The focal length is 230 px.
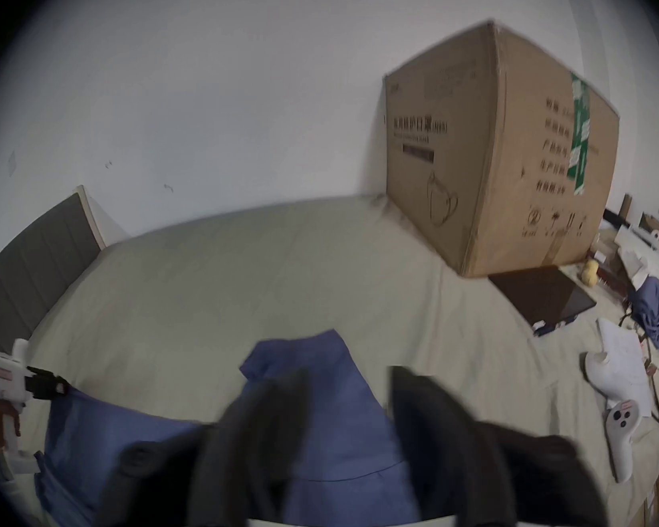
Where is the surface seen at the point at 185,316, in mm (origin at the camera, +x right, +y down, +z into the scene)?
(-273, 96, 370)

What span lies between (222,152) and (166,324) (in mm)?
690

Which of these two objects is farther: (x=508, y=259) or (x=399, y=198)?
(x=399, y=198)

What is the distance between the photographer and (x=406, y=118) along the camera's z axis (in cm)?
56.6

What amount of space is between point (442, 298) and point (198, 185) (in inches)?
37.62

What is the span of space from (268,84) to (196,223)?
0.599 m

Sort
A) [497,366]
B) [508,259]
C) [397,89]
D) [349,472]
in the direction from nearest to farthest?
[349,472]
[497,366]
[508,259]
[397,89]

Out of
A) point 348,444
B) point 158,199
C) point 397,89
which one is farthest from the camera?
point 158,199

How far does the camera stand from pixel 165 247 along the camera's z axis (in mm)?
657

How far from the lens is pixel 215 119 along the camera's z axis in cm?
69.0

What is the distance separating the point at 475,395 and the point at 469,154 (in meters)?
0.385

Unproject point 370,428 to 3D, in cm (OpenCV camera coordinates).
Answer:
(4.1, 17.4, 19.6)

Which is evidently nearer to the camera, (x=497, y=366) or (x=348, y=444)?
(x=348, y=444)

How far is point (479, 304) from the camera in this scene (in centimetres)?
33.3

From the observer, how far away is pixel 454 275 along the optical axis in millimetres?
409

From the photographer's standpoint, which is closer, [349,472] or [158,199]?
[349,472]

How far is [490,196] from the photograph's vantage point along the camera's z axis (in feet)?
1.001

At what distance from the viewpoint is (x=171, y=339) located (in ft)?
1.063

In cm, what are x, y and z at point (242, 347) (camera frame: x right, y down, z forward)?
(-13.2, 12.2, 30.9)

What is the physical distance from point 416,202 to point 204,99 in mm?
855

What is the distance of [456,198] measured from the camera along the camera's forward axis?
0.395 meters

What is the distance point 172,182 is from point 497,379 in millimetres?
1172

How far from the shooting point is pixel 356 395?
0.760 feet
